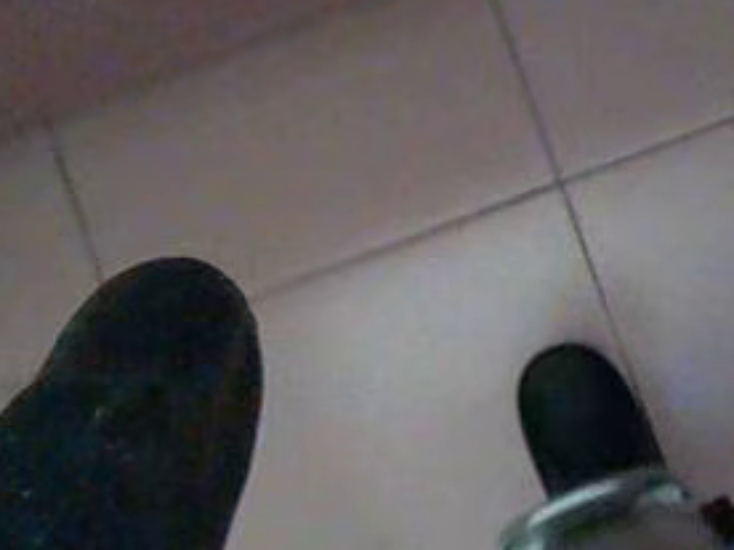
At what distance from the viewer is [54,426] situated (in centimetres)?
7.2

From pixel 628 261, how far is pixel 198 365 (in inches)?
22.30

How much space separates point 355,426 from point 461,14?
255 millimetres

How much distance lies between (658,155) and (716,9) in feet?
0.30

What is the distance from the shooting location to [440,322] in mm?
652

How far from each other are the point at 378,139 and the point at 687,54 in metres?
0.19

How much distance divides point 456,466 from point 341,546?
0.09 metres

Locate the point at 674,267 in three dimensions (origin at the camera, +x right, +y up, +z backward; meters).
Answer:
(0.181, 0.005, -0.623)

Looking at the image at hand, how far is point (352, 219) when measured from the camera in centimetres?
65.7

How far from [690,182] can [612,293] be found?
8.0 centimetres

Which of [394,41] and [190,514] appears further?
[394,41]

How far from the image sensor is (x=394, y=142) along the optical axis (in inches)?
25.62

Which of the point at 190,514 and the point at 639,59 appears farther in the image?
the point at 639,59

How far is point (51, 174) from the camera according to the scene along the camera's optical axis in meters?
0.69

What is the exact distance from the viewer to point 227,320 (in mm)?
95

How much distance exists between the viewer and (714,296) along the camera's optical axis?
0.62 metres

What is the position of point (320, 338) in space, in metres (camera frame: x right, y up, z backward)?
(-0.026, -0.038, -0.667)

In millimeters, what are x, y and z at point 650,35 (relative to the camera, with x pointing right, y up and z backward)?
(166, 140, -618)

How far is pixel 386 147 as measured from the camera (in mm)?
652

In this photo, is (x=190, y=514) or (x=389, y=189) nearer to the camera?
(x=190, y=514)

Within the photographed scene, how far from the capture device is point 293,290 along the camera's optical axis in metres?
0.67
